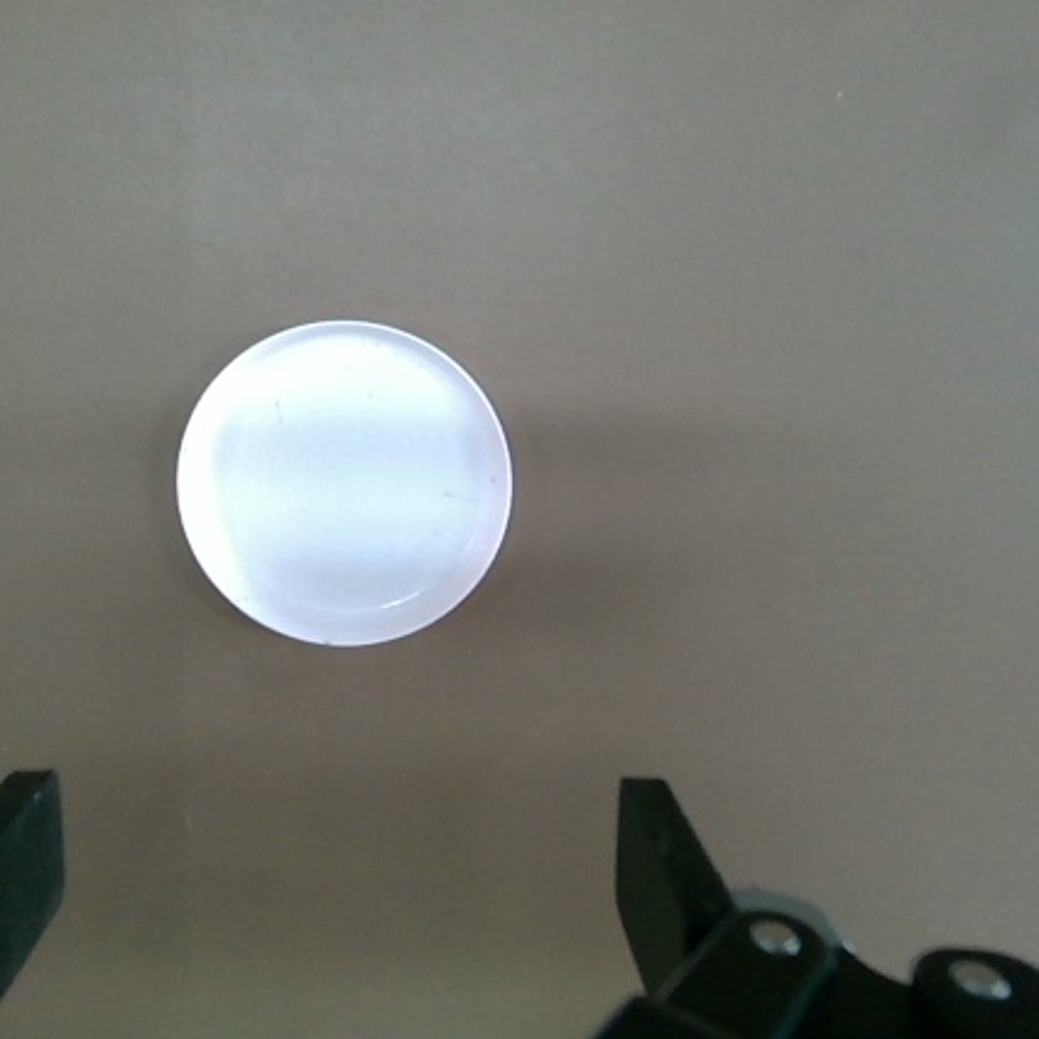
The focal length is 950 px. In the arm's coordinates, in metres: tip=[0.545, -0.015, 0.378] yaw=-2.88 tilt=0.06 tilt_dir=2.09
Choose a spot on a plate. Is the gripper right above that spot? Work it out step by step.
Plate: at (344, 457)
Spot straight below the gripper: (377, 447)
Error right in the picture ~ -0.019 m
Error up in the picture ~ -0.005 m
Picture right, in the arm's axes = (cos(yaw), sin(yaw)) = (cos(-2.88), sin(-2.88)) = (-0.966, -0.259)
Picture up, in the arm's axes = (-sin(yaw), cos(yaw)) = (0.259, -0.966)
Move = error right * picture right + error up * picture up = -0.019 * (-0.966, -0.259) + (-0.005) * (0.259, -0.966) = (0.017, 0.010) m
Goal = tip + move = (0.545, -0.015) + (0.017, 0.010) = (0.562, -0.005) m
Distance to move = sqrt(0.017**2 + 0.010**2) = 0.01972 m
Lined up (within 0.02 m)? 0.01972 < 0.02, so yes
